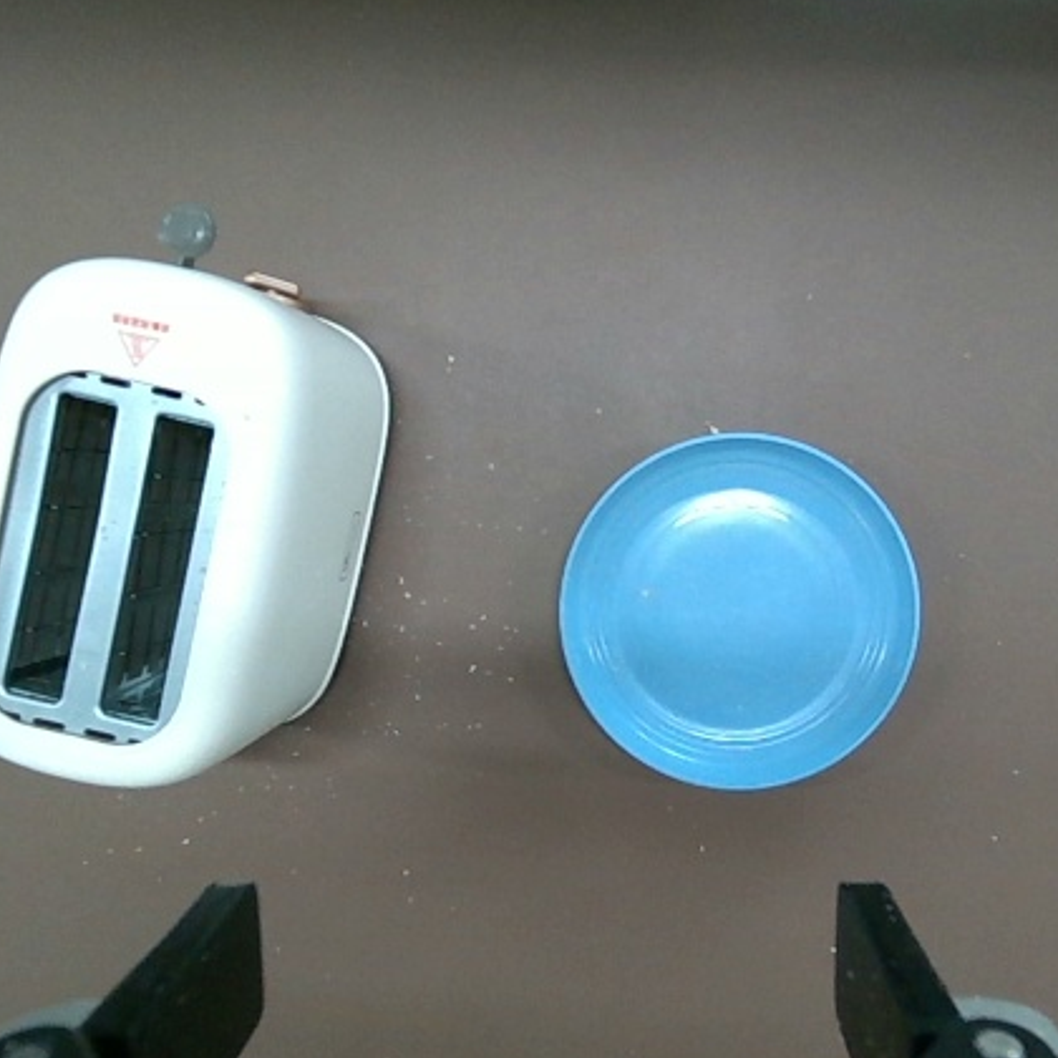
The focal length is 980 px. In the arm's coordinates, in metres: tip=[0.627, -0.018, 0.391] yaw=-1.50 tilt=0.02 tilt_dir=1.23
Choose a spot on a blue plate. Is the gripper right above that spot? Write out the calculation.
Blue plate: at (741, 575)
Spot straight below the gripper: (610, 590)
Gap right in the image ≈ 0.075 m
Gap up in the image ≈ 0.007 m
Image right, in the arm's axes = (cos(yaw), sin(yaw)) = (cos(-1.50), sin(-1.50)) = (0.071, -0.997)
Image up, in the arm's axes = (-sin(yaw), cos(yaw)) = (0.997, 0.071)
Move = gap right × image right + gap up × image up = 0.075 × (0.071, -0.997) + 0.007 × (0.997, 0.071) = (0.012, -0.074) m
New position = tip + move = (0.627, -0.018) + (0.012, -0.074) = (0.639, -0.092) m
Length of the move = √(0.012² + (-0.074)²) = 0.075 m
Lined up (within 0.02 m)? 0.075 ≥ 0.02, so no
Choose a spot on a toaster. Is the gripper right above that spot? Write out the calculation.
Toaster: at (164, 510)
Spot straight below the gripper: (610, 590)
Gap right in the image ≈ -0.193 m
Gap up in the image ≈ 0.055 m
Image right, in the arm's axes = (cos(yaw), sin(yaw)) = (cos(-1.50), sin(-1.50)) = (0.071, -0.997)
Image up, in the arm's axes = (-sin(yaw), cos(yaw)) = (0.997, 0.071)
Move = gap right × image right + gap up × image up = -0.193 × (0.071, -0.997) + 0.055 × (0.997, 0.071) = (0.041, 0.196) m
New position = tip + move = (0.627, -0.018) + (0.041, 0.196) = (0.668, 0.178) m
Length of the move = √(0.041² + 0.196²) = 0.200 m
Lined up (within 0.02 m)? 0.200 ≥ 0.02, so no
